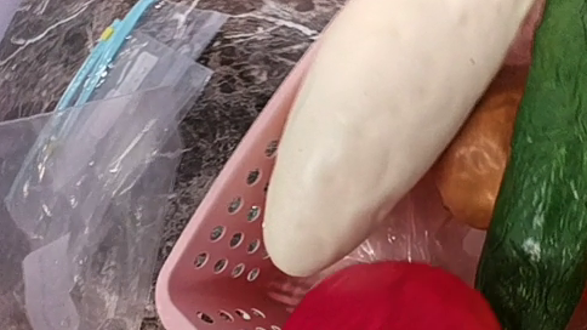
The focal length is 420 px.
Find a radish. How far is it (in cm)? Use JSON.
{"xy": [408, 57], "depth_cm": 13.5}
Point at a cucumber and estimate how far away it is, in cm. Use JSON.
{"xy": [537, 257], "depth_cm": 12.9}
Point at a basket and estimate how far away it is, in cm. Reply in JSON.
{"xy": [224, 301], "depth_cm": 18.3}
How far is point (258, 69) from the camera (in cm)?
28.3
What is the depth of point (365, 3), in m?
0.139
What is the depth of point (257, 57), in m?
0.286
